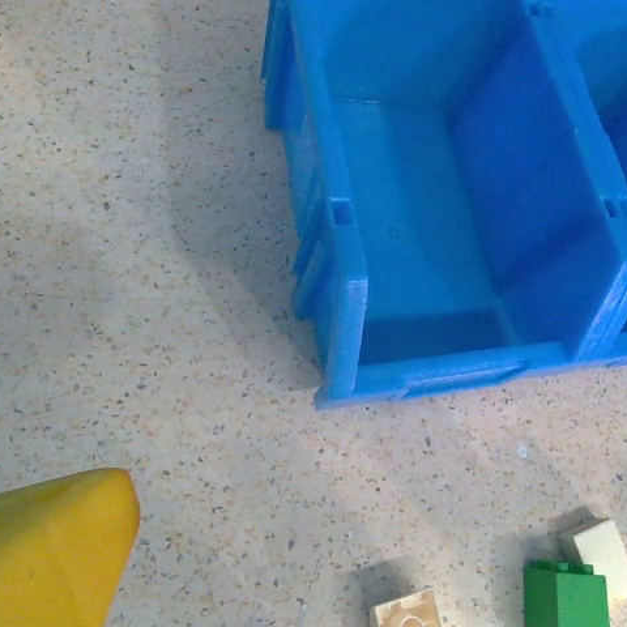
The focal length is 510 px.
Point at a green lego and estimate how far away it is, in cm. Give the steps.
Pixel: (564, 593)
Edges: (524, 593), (606, 593)
Size in pixels = 606 - 524 = 82 px
Actual size ~ 4.3 cm
Depth = focal length * actual size / size in pixels = 510 * 4.3 / 82 = 26.7 cm
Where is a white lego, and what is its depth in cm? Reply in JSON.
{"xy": [593, 542], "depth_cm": 29.5}
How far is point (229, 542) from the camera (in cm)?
25.3
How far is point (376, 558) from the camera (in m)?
0.271
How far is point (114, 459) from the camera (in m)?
0.250
